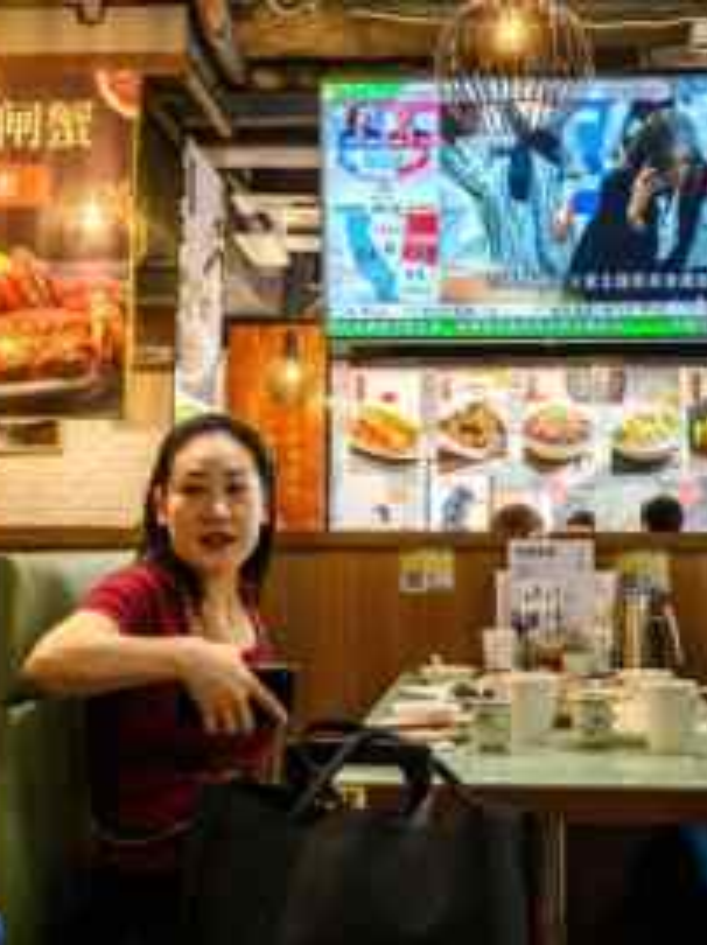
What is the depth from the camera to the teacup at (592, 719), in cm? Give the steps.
Edge pixels: (592, 691), (592, 747)
True size parallel to the image plane: about 9.5 cm
Size in pixels = 747 - 691 = 56 px
Focal length: about 1370 px
Distance = focal length * true size / size in pixels = 1370 * 9.5 / 56 = 232.4 cm
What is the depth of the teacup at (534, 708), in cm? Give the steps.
Edge pixels: (534, 672), (534, 745)
True size parallel to the image plane: about 12.4 cm
Size in pixels = 745 - 672 = 73 px
Distance = focal length * true size / size in pixels = 1370 * 12.4 / 73 = 232.7 cm
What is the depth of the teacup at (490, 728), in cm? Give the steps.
Edge pixels: (490, 698), (490, 752)
True size parallel to the image plane: about 8.8 cm
Size in pixels = 752 - 698 = 54 px
Distance = focal length * true size / size in pixels = 1370 * 8.8 / 54 = 223.3 cm
